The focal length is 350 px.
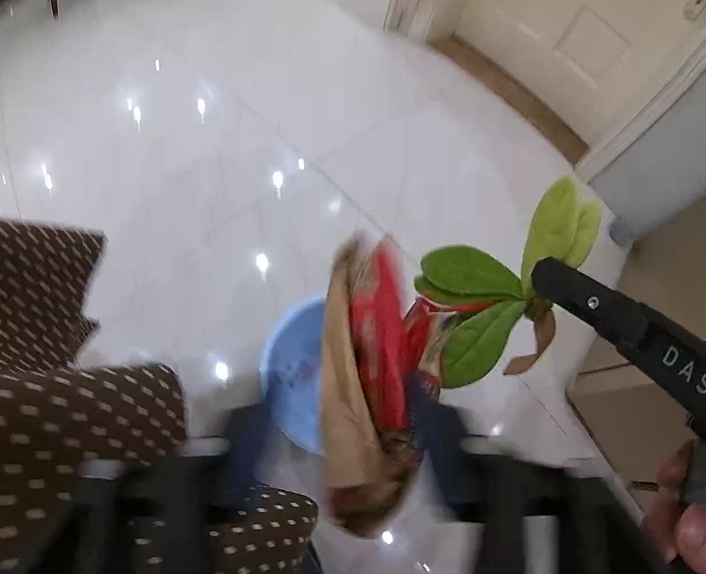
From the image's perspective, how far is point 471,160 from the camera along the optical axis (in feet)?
3.34

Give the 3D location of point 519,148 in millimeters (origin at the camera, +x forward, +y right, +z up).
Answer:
(1091, 597, 495)

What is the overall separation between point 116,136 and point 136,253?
1.509ft

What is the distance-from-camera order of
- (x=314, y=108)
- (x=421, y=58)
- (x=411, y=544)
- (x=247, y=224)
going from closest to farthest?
(x=411, y=544)
(x=247, y=224)
(x=314, y=108)
(x=421, y=58)

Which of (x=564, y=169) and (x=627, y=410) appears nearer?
(x=627, y=410)

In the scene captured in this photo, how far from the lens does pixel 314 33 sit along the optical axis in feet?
3.76

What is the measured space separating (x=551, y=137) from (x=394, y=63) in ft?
2.25

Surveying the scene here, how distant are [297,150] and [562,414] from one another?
1.03 m

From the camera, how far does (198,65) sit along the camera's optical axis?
1.00m

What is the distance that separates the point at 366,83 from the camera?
106.8 cm

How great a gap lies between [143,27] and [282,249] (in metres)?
1.40

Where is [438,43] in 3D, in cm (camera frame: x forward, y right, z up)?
(126.5, 39.0, 108.8)

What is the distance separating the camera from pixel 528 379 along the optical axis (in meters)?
0.81

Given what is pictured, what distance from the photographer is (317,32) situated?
1155 mm

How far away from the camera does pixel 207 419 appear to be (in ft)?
2.16

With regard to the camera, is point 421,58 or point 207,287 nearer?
point 207,287

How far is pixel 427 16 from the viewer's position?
44.08 inches

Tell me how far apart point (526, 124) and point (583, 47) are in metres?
0.47

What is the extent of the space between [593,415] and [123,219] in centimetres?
138.6

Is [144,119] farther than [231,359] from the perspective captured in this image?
Yes

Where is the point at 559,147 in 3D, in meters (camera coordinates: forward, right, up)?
(1.154, 0.827, 0.556)

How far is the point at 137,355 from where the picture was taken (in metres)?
0.67

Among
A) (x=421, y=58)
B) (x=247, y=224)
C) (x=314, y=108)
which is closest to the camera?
(x=247, y=224)
